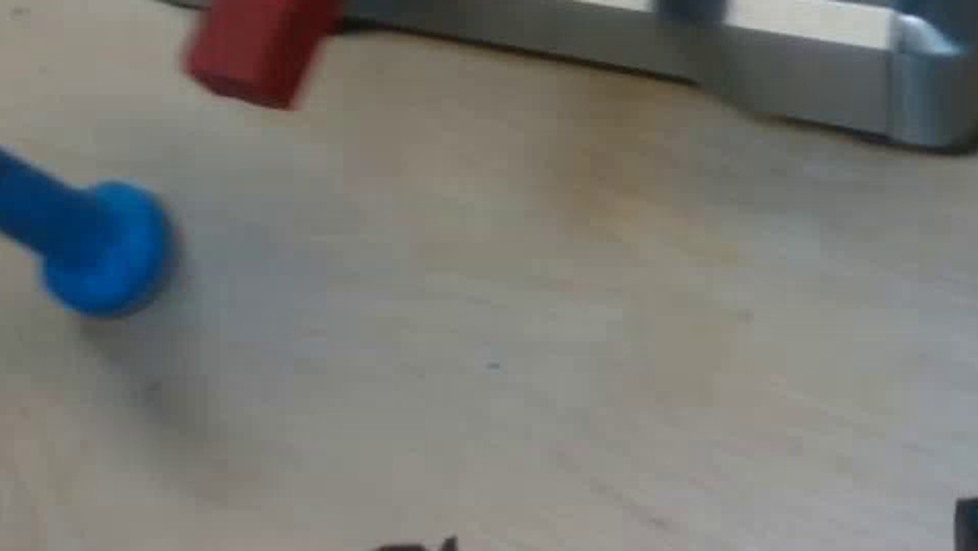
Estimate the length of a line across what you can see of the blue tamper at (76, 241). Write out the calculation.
True span ≈ 4.2 cm
Opposite edges: (60, 300), (92, 185)
Span in pixels = √((92 − 60)² + (300 − 185)²) = 119 px
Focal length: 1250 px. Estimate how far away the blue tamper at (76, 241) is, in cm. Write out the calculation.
Distance = focal length × true span ÷ span in pixels = 1250 × 4.2 ÷ 119 = 44.1 cm
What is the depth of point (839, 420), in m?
0.372
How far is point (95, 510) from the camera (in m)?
0.434
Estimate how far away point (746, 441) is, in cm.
37.8
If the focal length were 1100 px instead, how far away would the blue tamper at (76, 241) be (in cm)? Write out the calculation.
Distance = focal length × true span ÷ span in pixels = 1100 × 4.2 ÷ 119 = 38.8 cm
